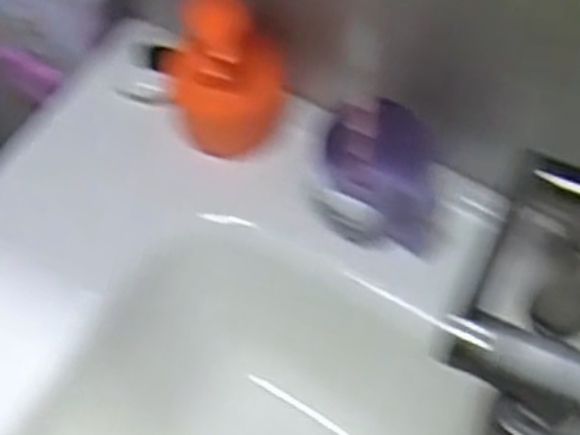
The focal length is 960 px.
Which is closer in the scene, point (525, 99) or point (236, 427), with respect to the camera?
point (525, 99)

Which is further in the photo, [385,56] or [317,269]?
[317,269]

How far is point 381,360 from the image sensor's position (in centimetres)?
75.8

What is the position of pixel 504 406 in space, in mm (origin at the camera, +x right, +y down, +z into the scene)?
(96, 85, 435)

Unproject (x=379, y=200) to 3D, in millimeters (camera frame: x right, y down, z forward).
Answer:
(62, -12, 669)

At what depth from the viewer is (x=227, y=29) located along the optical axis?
626 millimetres

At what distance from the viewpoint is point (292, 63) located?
2.334ft

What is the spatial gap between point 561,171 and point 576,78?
0.500ft

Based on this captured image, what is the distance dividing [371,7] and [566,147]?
0.167m

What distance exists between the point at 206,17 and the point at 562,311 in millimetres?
308

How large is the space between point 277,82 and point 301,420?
0.265m

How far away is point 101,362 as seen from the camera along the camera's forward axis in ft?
2.225

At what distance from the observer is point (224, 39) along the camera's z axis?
0.627 metres

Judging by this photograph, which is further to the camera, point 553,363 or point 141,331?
point 141,331

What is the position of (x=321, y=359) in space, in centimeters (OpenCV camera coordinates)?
(2.5, 11.3, 75.9)

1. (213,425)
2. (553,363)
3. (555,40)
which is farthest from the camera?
(213,425)

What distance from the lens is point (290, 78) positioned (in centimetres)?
71.2

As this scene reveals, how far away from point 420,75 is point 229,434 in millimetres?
312

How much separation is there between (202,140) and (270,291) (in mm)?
135

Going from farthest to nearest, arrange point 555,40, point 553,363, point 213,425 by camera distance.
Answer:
point 213,425
point 555,40
point 553,363

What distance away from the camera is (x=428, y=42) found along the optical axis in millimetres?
679

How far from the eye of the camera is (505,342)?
400 mm

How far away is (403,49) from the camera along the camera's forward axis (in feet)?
2.234
